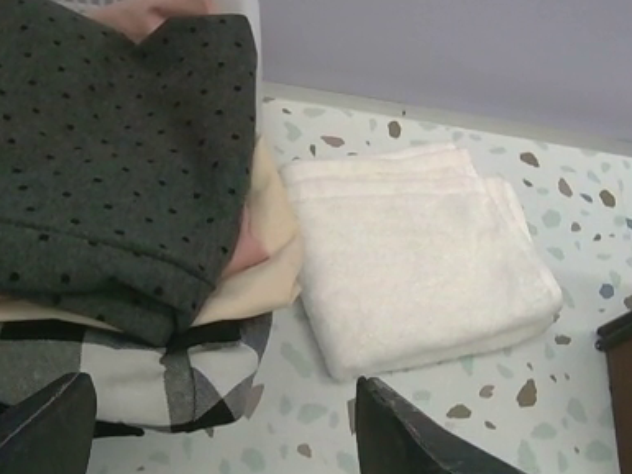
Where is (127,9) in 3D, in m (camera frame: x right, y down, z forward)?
(-0.145, -0.174, 0.489)

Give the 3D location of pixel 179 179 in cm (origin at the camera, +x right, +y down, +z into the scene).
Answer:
(-7.8, -3.3, 36.4)

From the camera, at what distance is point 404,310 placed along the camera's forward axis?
466 millimetres

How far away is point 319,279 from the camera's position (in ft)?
1.54

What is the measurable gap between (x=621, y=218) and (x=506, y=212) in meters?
0.13

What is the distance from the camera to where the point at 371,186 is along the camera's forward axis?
1.711 feet

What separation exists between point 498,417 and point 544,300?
91 millimetres

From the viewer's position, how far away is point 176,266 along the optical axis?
30.6cm

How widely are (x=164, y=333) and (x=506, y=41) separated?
423 mm

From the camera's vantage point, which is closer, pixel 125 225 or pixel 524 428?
pixel 125 225

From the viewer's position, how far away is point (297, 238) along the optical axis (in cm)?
36.0

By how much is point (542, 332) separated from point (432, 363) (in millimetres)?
90

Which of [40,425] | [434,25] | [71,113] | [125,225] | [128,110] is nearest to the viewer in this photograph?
[40,425]

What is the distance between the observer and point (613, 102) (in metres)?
0.64

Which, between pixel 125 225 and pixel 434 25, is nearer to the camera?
pixel 125 225

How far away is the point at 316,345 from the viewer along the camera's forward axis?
47.3 centimetres

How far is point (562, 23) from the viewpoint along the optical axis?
0.56m

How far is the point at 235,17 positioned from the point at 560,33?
292 millimetres

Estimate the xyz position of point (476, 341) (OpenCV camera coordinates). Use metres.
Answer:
(0.117, 0.077, 0.475)

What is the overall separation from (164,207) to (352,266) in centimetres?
18.0

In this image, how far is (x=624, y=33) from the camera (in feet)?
1.86

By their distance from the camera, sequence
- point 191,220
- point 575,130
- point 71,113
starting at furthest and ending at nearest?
point 575,130, point 71,113, point 191,220

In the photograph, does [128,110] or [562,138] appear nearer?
[128,110]
